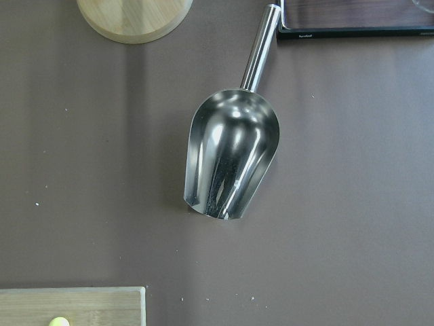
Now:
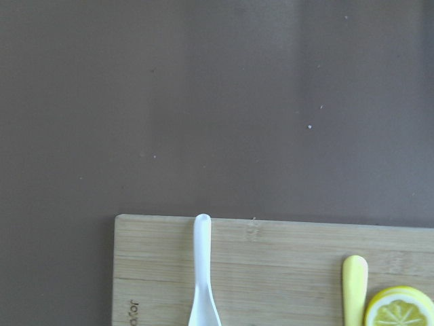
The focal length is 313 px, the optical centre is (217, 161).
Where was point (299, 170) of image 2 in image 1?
[28, 242]
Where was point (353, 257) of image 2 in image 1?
[56, 319]
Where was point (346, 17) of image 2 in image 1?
[66, 109]
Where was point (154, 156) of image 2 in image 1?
out of view
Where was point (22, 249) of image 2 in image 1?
out of view
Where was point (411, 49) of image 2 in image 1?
[117, 135]
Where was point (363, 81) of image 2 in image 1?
[79, 163]
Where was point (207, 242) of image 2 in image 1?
out of view
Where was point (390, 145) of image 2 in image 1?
[101, 217]
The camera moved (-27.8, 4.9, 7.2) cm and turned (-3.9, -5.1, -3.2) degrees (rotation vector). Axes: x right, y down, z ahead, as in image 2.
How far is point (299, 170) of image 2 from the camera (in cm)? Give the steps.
Same point in image 1: (28, 242)
Lens distortion: small
Without the rotation = (28, 242) rotated by (3.9, 5.1, 3.2) degrees = (63, 207)
Disparity in x = 63 - 299 = -236 px
Pixels from centre = 63 - 217 = -154 px
Depth = (focal length * move right - pixels from centre * move ahead) / disparity = (313 * (-27.8) - (-154) * 7.2) / (-236) = (-8701.4 - (-1108.8)) / (-236) = -7592.6 / (-236) = 32.2 cm
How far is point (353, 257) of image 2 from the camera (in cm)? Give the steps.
Same point in image 1: (56, 319)
Lens distortion: small
Without the rotation = (56, 319) rotated by (3.9, 5.1, 3.2) degrees = (87, 280)
Disparity in x = 87 - 353 = -266 px
Pixels from centre = 87 - 217 = -130 px
Depth = (focal length * move right - pixels from centre * move ahead) / disparity = (313 * (-27.8) - (-130) * 7.2) / (-266) = (-8701.4 - (-936)) / (-266) = -7765.4 / (-266) = 29.2 cm
